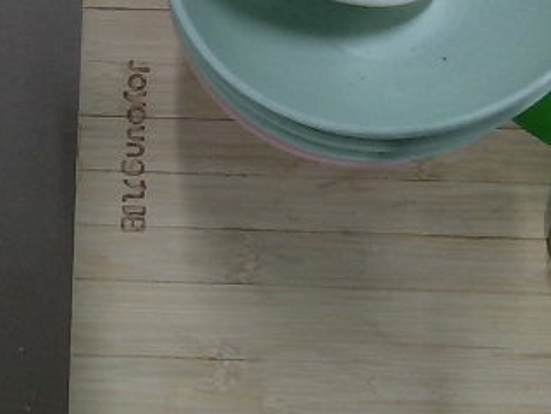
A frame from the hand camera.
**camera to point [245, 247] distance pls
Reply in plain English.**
The depth of point [245, 247] is 33.2 cm.

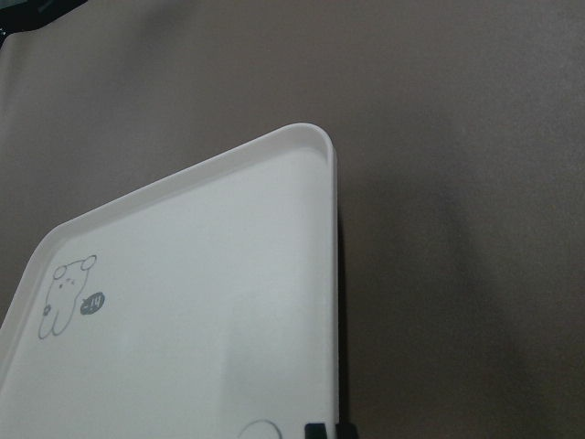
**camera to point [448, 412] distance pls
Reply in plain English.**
The depth of point [448, 412] is 19.4 cm.

